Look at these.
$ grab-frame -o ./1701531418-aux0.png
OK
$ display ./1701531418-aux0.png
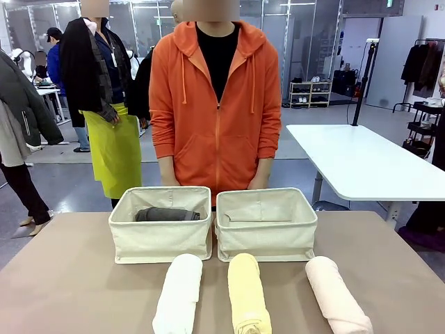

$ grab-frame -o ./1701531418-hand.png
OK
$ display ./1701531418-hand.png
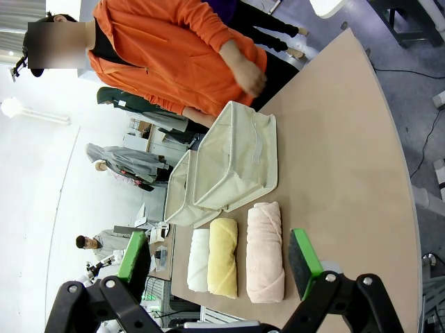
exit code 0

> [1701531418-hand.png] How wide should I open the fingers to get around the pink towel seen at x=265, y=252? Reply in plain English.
Close to 7.5cm.
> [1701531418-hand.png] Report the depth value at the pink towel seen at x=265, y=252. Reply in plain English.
Roughly 48.5cm from the viewpoint.
